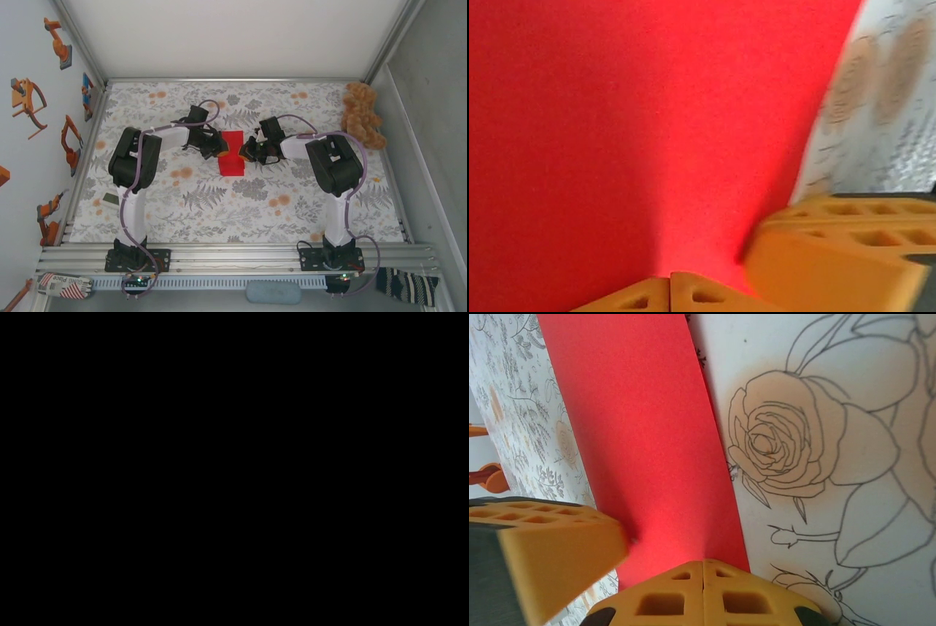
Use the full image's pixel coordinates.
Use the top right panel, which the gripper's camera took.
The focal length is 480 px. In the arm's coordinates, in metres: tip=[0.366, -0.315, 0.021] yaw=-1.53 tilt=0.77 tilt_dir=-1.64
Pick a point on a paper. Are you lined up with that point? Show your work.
Paper: pixel (666, 35)
Where the gripper would land if lowered vertically: (650, 281)
Gap right in the picture ~ 0.006 m
Gap up in the picture ~ 0.051 m
Picture right, in the arm's axes = (cos(yaw), sin(yaw)) = (cos(-1.53), sin(-1.53)) = (0.041, -0.999)
Picture up, in the arm's axes = (-sin(yaw), cos(yaw)) = (0.999, 0.041)
Move = gap right * picture right + gap up * picture up = 0.006 * (0.041, -0.999) + 0.051 * (0.999, 0.041) = (0.051, -0.004) m
New position = tip + move = (0.366, -0.315) + (0.051, -0.004) = (0.417, -0.319) m
Length of the move = sqrt(0.051**2 + (-0.004)**2) = 0.051 m
Lined up (within 0.02 m)? 0.051 >= 0.02, so no
